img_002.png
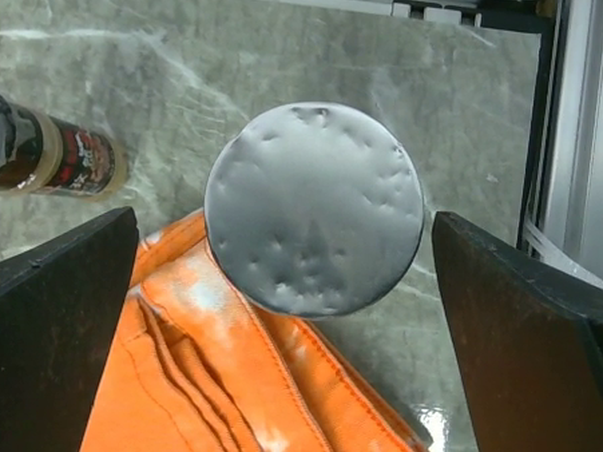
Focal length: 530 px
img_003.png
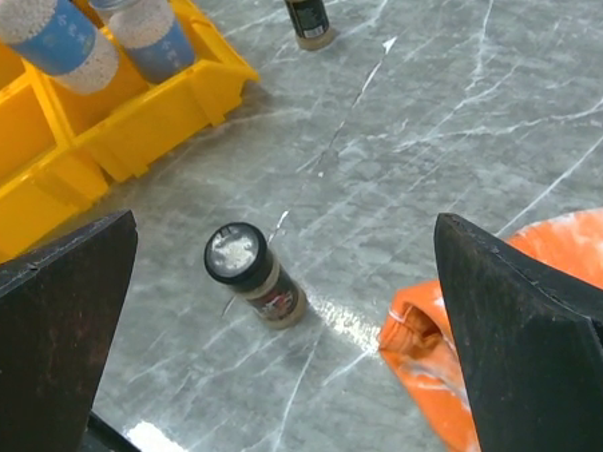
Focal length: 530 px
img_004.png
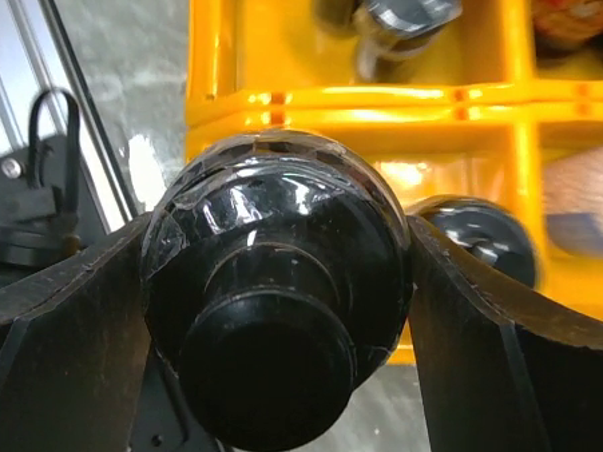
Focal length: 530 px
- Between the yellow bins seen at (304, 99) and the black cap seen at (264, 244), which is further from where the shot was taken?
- The yellow bins.
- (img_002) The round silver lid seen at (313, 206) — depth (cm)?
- 13.1 cm.
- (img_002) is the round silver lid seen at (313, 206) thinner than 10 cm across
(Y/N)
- Y.
